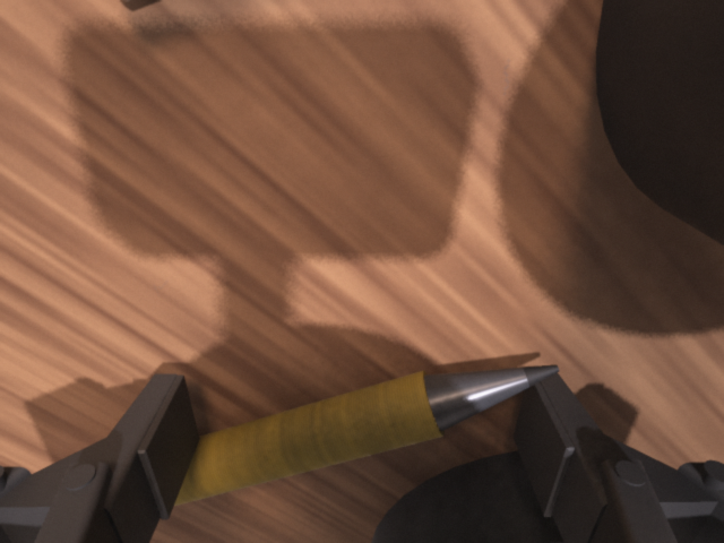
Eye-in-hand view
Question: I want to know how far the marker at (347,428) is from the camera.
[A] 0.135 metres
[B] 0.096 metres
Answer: B

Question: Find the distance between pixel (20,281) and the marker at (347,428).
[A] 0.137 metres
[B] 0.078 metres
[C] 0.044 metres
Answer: B

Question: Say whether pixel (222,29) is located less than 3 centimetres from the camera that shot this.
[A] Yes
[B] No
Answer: B

